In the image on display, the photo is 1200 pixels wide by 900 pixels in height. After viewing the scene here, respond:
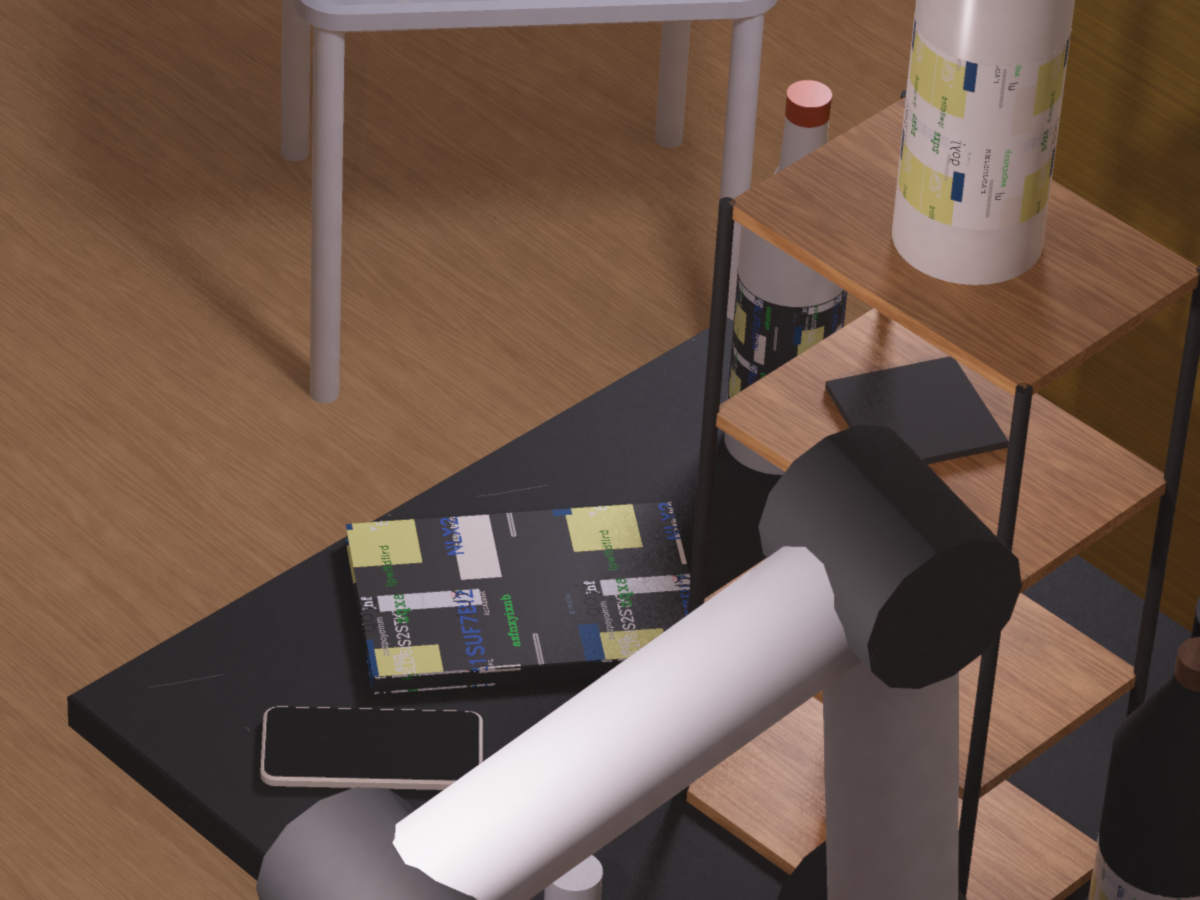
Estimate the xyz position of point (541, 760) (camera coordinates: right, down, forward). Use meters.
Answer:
(-0.031, 0.164, 2.632)

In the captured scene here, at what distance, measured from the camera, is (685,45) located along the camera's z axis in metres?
4.986

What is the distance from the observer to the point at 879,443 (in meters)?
2.647

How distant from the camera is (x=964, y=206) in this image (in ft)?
9.294

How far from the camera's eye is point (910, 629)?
260.8 cm

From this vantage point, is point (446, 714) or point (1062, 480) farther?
point (446, 714)

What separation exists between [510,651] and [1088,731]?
385mm

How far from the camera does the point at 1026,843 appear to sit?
3.199m

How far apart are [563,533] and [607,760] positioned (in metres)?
0.785

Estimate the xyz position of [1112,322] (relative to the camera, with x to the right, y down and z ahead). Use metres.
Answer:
(0.292, -0.073, 2.848)

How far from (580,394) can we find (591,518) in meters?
1.350

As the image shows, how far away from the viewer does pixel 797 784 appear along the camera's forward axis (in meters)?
3.231

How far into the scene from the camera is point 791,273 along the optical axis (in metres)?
3.364

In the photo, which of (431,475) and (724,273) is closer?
(724,273)

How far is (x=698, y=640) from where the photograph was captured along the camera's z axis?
2.629 m

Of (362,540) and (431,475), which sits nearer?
(362,540)

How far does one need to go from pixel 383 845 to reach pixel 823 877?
12.60 inches

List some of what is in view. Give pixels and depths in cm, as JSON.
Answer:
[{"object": "tile", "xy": [921, 408], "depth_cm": 302.1}, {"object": "phone", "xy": [369, 747], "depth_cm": 324.1}]
